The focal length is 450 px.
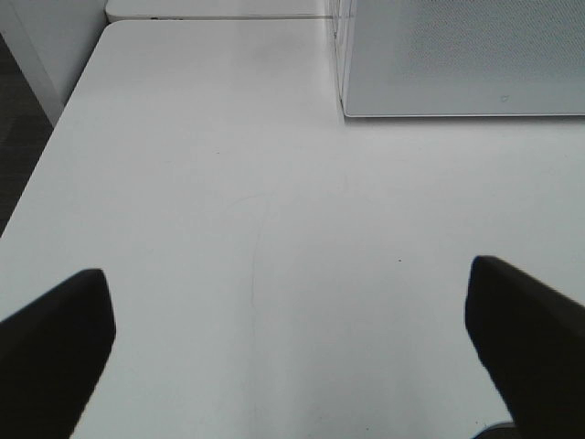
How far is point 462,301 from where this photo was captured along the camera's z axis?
394 millimetres

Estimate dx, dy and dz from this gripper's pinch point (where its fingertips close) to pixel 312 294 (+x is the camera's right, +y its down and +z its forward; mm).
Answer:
(19, 52, 278)

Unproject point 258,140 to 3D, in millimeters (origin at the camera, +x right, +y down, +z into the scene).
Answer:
(-38, -69, 523)

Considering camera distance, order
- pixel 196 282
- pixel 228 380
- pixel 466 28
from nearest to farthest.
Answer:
pixel 228 380, pixel 196 282, pixel 466 28

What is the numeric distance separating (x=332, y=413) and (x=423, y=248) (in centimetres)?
17.4

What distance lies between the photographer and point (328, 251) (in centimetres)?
42.6

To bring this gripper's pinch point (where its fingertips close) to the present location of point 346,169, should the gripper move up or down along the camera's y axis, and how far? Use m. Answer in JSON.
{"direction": "up", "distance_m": 0.064}

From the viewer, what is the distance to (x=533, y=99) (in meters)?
0.512

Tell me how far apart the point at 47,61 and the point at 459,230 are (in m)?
0.500

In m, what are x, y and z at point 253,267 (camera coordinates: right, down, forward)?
(-0.034, 0.063, 0.416)

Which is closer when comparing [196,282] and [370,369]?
[370,369]

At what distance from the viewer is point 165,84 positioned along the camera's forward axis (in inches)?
23.36

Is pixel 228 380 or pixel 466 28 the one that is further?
pixel 466 28

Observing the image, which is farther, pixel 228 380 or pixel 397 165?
pixel 397 165

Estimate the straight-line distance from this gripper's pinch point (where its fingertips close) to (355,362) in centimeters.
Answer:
26.4

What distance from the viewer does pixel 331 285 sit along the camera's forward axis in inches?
15.88

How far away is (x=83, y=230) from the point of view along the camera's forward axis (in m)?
0.445

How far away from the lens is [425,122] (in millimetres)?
540

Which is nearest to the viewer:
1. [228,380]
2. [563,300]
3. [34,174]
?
[563,300]

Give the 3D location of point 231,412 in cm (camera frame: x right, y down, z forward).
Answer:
(-4.4, 15.8, 33.7)

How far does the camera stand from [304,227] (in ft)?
1.460

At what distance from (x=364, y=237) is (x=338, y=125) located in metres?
0.162

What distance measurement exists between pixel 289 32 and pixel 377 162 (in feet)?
0.936

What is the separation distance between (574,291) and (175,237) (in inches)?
14.37

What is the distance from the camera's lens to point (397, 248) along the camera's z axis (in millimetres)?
429

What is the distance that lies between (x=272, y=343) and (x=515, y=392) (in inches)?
11.22

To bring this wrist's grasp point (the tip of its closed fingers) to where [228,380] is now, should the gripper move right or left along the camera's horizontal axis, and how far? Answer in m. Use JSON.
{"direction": "left", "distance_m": 0.048}
